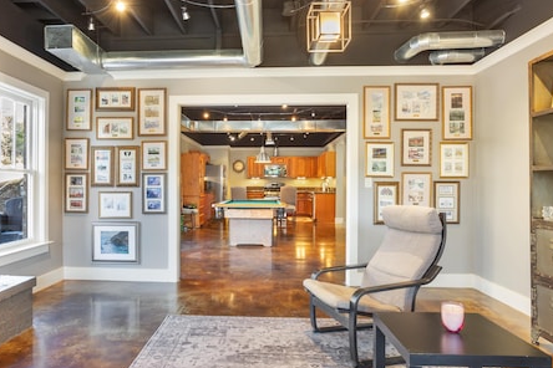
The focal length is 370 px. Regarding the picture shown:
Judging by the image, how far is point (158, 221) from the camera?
4.44m

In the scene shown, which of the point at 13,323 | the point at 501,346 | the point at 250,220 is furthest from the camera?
the point at 250,220

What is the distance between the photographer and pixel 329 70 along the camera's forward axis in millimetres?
4471

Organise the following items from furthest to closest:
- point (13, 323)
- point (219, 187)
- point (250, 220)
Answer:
point (219, 187)
point (250, 220)
point (13, 323)

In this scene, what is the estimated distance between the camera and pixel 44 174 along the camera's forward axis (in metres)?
3.96

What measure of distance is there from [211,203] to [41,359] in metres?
9.01

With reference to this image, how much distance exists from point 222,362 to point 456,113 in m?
3.77

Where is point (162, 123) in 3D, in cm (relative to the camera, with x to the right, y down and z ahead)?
(-138, -73, 437)

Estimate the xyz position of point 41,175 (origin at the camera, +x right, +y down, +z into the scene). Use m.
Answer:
(-2.64, -0.09, 3.94)

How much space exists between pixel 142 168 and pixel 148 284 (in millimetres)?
1390

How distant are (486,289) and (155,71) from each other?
4.50 m

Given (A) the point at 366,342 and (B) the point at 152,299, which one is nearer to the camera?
(A) the point at 366,342

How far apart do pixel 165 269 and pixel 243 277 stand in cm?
101

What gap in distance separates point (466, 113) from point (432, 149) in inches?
21.7

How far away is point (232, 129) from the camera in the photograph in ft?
27.2

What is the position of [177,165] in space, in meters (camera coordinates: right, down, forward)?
(-1.23, -0.22, 4.48)

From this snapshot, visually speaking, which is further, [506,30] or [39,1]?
[506,30]

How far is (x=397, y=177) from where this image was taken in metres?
4.54

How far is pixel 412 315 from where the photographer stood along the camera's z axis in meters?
2.18

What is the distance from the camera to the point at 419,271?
2.80 meters

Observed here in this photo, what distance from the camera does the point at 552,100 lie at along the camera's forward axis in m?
2.95

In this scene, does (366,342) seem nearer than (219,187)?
Yes

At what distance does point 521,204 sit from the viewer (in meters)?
3.82
